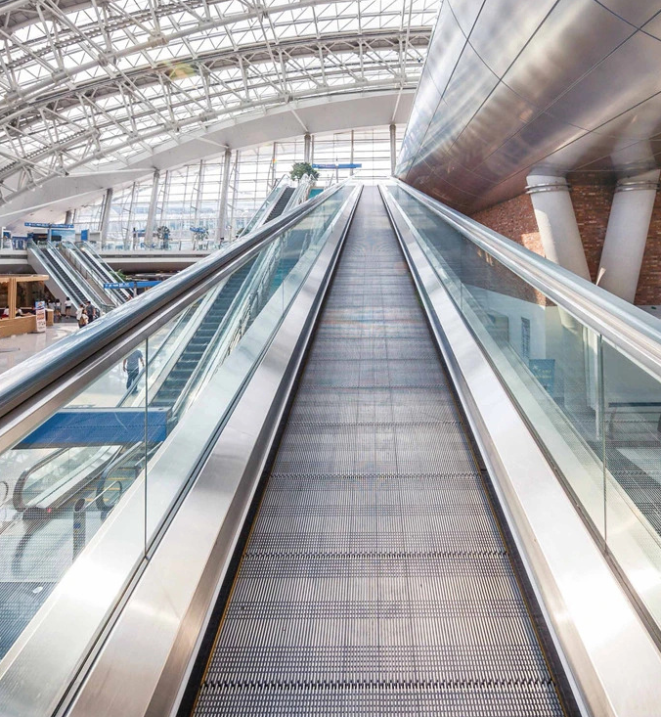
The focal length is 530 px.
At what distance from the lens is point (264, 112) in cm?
3606

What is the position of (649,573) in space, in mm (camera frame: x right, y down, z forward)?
(864, 578, 1403)

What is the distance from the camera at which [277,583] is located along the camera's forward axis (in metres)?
1.97

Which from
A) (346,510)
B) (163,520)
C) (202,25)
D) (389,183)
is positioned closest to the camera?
(163,520)

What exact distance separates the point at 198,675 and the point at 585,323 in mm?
1593

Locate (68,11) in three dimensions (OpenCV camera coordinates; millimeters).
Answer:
(-10913, -14612, 22376)

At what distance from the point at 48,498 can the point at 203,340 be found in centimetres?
131

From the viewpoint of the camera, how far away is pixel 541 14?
4992 mm

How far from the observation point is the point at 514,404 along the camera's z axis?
2.57m

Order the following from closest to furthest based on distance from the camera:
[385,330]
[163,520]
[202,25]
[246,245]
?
[163,520] < [246,245] < [385,330] < [202,25]

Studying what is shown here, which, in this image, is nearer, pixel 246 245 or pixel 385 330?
pixel 246 245

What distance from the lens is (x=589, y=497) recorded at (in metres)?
1.76

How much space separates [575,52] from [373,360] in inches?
157

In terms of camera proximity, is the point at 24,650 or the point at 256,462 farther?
the point at 256,462

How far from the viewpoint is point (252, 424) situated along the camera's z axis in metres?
2.69

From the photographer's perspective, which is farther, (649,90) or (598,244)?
(598,244)

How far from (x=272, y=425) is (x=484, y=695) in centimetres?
166

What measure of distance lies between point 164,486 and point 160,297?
69 centimetres

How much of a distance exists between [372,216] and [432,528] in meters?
13.3

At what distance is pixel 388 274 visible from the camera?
23.6 ft

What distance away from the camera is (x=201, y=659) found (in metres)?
1.67

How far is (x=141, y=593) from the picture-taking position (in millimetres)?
1642

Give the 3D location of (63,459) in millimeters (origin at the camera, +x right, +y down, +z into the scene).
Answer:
(-658, 245, 1394)
